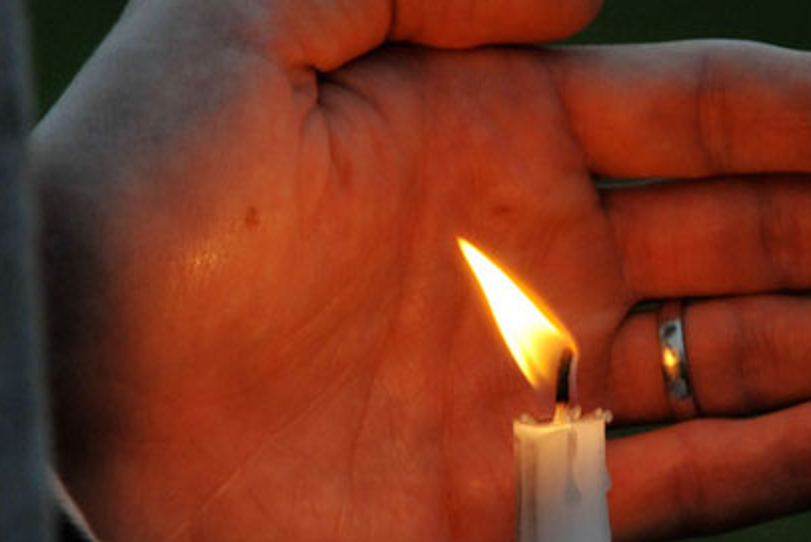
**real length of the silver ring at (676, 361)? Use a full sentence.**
Taking its longest dimension, the silver ring at (676, 361) measures about 2.3 cm.

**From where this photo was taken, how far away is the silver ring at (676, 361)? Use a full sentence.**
The camera sees the silver ring at (676, 361) at a depth of 49.1 cm.

